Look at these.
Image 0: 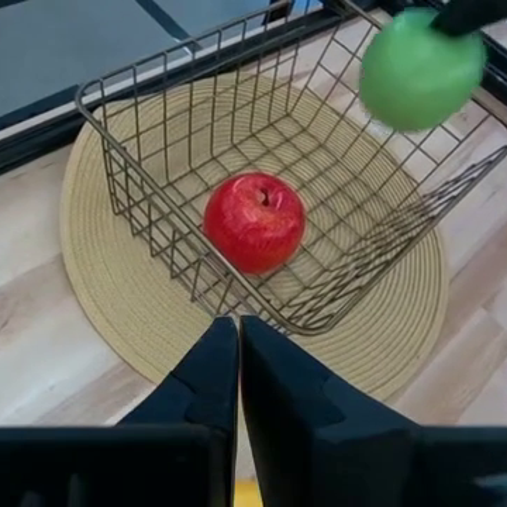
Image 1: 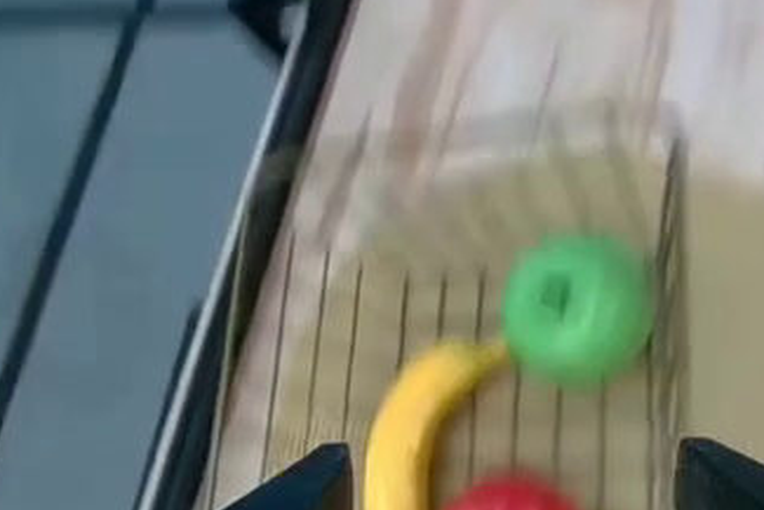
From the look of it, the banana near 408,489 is 41.5 cm from the camera.
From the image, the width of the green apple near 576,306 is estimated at 7.5 cm.
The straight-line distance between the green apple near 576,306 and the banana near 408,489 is 13.6 cm.
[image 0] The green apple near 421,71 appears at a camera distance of 29.0 cm.
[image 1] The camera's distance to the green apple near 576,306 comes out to 37.4 cm.
